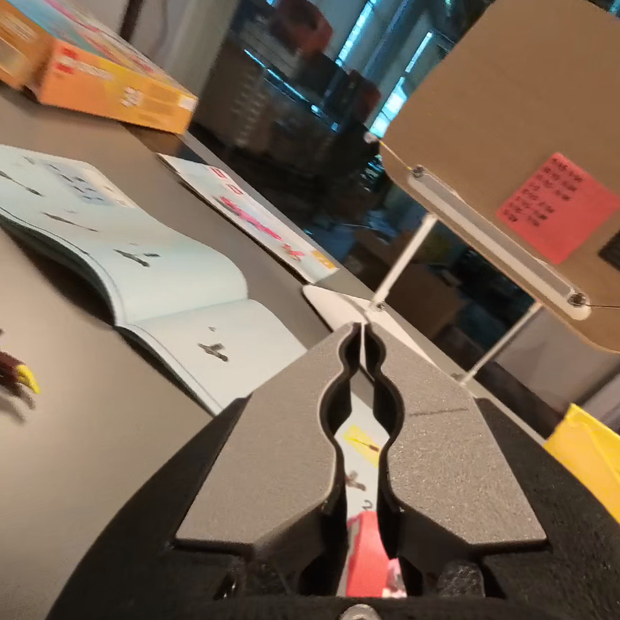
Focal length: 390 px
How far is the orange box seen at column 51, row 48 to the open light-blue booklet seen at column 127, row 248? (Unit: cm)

They're about 26.1 centimeters apart.

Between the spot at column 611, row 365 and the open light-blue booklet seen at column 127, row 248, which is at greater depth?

That would be the spot at column 611, row 365.

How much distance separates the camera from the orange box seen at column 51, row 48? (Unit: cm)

Estimated at 42.0 centimeters.

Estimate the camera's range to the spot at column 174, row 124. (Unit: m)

Its depth is about 0.644 meters.

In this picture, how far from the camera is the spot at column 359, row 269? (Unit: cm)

Depth: 325.1 centimeters.

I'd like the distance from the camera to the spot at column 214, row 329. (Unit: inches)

10.9 inches or so.

